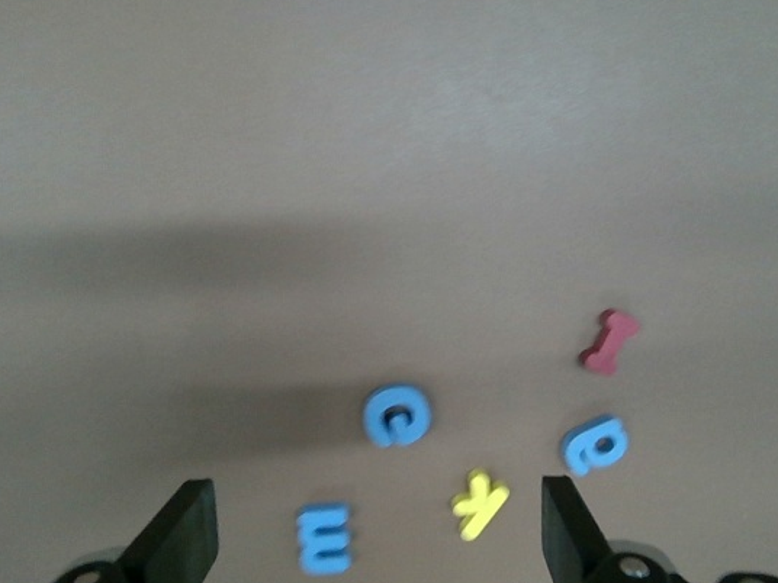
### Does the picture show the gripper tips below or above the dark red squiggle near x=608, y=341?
below

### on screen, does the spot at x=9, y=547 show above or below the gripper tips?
below

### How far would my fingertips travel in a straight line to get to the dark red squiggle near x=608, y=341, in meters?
about 0.160 meters

